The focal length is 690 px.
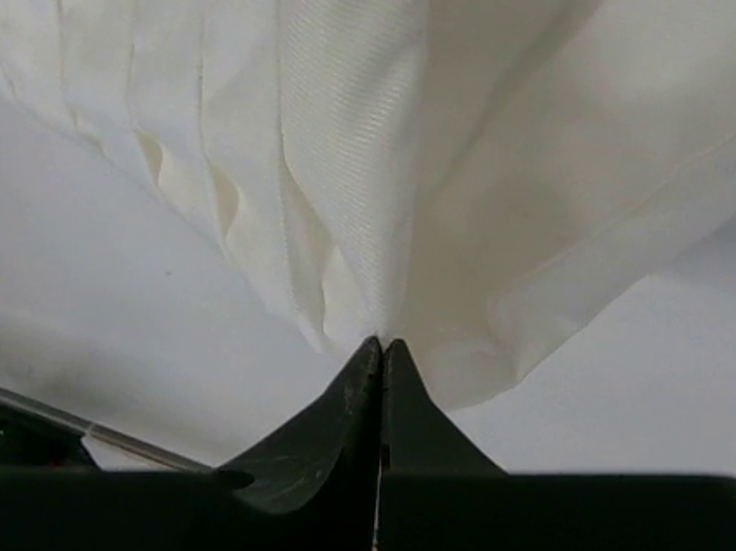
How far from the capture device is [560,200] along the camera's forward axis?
190 mm

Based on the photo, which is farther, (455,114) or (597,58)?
(455,114)

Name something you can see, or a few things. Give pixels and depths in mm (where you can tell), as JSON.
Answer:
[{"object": "clothing", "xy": [362, 62]}, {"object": "rail", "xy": [28, 406], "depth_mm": 569}]

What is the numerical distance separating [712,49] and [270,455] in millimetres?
135

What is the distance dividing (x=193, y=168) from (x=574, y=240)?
0.128 metres

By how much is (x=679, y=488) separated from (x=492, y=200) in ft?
0.565

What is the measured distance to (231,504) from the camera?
0.133 ft

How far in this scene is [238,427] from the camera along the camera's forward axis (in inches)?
15.76

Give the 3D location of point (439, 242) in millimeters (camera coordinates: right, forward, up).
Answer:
(22, 208, 10)

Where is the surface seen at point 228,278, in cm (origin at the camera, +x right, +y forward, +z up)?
(-6.3, 31.5, -0.2)

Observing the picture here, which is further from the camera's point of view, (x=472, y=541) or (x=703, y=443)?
(x=703, y=443)

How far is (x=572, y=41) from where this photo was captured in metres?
0.170

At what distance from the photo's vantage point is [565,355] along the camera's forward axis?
0.238m

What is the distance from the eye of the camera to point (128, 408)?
1.536ft

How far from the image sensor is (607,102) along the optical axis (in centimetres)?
17.1

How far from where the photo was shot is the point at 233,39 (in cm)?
20.0

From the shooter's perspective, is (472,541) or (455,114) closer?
(472,541)

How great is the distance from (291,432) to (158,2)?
0.167 metres
